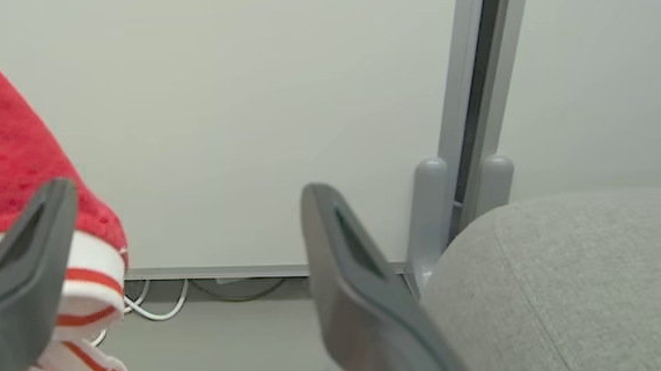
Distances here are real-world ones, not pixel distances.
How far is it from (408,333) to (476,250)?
0.397m

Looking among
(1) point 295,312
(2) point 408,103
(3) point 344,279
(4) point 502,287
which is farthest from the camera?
(1) point 295,312

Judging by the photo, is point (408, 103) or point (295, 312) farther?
point (295, 312)

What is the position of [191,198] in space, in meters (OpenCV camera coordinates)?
(-0.186, 0.018, 0.748)

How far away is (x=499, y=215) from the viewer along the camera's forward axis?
1.588 ft

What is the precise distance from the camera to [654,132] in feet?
2.611

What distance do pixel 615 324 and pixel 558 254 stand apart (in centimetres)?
7.0

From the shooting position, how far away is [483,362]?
391mm

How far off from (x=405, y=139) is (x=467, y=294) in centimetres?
34.0

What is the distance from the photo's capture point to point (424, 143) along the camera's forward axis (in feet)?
2.488

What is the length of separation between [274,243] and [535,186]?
1.138ft

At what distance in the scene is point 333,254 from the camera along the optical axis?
0.092 metres

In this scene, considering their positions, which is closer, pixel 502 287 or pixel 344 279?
pixel 344 279

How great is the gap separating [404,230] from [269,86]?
0.927 feet

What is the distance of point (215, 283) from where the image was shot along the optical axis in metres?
0.891

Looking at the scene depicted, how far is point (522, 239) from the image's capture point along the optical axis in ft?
1.449

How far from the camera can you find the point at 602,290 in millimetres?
375

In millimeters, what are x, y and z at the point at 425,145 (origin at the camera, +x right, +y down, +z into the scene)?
(115, -52, 759)

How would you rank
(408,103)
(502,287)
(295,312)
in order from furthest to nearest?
(295,312)
(408,103)
(502,287)

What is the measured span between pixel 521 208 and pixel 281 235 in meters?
0.380

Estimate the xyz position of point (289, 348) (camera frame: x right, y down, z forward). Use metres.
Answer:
(-0.057, 0.224, 0.791)

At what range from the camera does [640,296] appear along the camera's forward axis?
36.4 centimetres

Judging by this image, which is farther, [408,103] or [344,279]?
[408,103]
